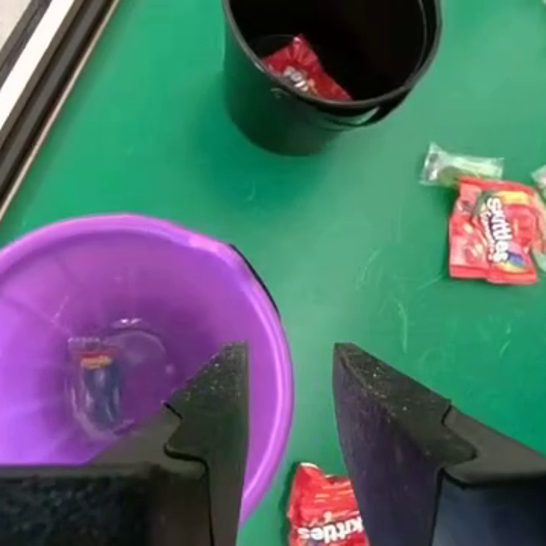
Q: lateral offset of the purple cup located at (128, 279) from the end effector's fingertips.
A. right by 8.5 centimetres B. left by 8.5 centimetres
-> B. left by 8.5 centimetres
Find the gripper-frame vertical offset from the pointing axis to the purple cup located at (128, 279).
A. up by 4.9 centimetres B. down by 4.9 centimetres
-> B. down by 4.9 centimetres
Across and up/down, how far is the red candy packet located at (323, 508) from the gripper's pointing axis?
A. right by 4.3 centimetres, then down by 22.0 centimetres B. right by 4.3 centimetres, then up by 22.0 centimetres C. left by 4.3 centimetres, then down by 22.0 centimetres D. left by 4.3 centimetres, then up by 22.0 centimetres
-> A. right by 4.3 centimetres, then down by 22.0 centimetres
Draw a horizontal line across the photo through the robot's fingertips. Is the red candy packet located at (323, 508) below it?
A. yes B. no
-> A. yes
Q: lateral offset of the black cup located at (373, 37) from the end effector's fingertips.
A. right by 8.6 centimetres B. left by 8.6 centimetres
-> A. right by 8.6 centimetres
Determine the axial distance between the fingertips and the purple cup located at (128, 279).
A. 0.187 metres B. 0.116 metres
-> A. 0.187 metres
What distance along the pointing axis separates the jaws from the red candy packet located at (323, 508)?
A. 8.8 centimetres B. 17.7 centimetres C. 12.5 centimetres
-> B. 17.7 centimetres
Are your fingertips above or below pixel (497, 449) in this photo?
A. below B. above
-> B. above
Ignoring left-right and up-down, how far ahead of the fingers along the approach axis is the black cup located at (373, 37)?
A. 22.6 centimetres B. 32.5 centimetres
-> B. 32.5 centimetres
